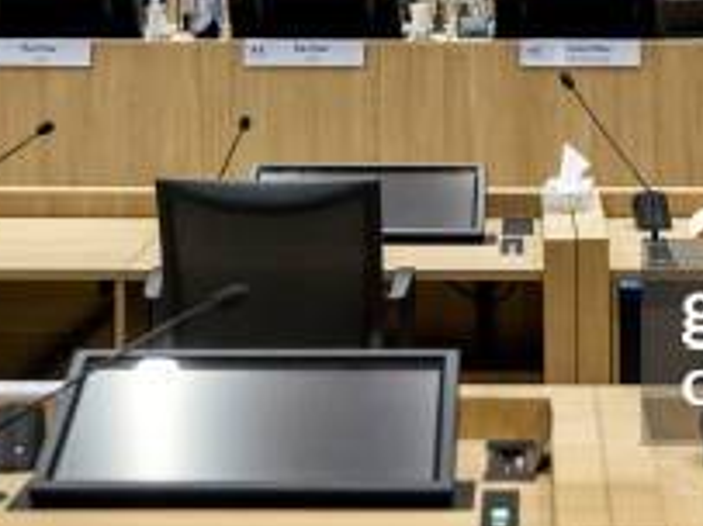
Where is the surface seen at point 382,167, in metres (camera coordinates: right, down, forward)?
(0.07, -0.21, 4.66)

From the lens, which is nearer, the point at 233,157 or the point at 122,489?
the point at 122,489

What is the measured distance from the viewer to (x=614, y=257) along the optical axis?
406 centimetres

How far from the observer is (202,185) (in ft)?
13.0

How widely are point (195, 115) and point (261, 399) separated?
2.63m

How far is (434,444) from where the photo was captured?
8.12 feet

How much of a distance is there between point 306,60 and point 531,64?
542 millimetres

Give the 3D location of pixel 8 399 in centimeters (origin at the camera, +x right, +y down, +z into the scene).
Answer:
(-44, 17, 274)

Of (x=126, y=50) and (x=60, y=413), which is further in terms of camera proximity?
(x=126, y=50)

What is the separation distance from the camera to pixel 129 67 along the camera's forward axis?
5.15 meters

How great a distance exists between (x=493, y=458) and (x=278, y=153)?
102 inches

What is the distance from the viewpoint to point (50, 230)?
4.64 metres

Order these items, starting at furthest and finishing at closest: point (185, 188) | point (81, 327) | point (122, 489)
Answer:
point (81, 327) > point (185, 188) > point (122, 489)

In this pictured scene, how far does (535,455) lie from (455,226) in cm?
192

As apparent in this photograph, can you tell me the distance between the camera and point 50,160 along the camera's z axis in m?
5.21

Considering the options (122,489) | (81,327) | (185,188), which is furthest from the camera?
(81,327)

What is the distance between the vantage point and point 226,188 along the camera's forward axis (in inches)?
155

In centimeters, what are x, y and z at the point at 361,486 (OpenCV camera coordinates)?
(1, 25, 239)

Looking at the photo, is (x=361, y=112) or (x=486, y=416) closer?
(x=486, y=416)

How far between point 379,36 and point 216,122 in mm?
450

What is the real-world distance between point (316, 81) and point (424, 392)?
2576mm

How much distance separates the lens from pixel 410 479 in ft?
7.91

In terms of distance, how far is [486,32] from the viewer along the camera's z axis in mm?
5474
